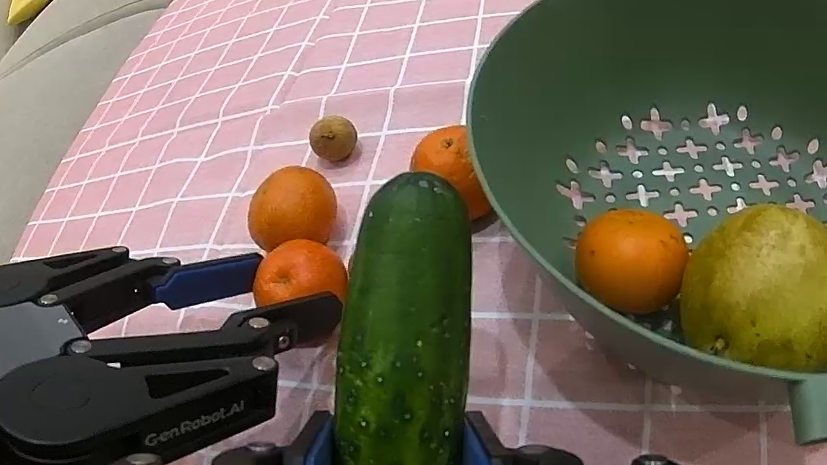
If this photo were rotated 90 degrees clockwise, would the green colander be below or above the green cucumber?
below

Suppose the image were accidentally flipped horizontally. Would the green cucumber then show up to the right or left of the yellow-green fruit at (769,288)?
right

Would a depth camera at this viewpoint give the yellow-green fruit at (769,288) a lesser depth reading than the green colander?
yes

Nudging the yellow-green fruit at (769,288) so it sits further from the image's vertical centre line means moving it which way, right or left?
right

